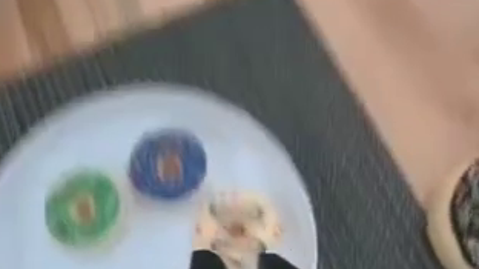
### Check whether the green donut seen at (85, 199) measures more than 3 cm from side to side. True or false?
True.

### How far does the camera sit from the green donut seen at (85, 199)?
About 291 mm.

